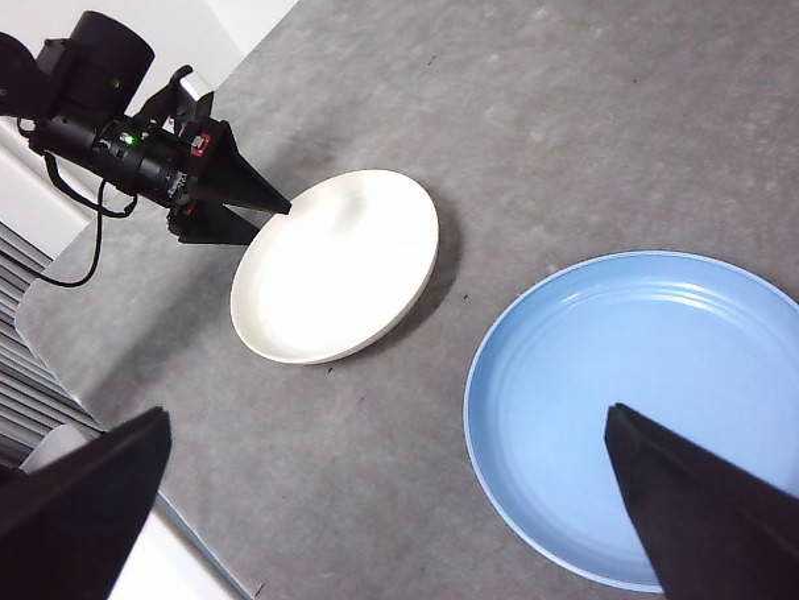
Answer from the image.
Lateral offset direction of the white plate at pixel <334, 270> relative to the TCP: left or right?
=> left
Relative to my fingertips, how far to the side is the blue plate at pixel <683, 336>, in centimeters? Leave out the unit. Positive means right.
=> 18
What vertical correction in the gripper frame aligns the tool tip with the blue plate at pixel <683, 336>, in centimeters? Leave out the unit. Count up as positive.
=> -9
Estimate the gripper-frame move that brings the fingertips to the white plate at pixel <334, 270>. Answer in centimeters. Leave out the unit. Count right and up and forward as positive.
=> -5, -11, 39
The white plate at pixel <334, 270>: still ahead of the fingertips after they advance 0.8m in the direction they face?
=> No
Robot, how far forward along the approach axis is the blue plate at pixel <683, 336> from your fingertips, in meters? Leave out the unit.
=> 0.22
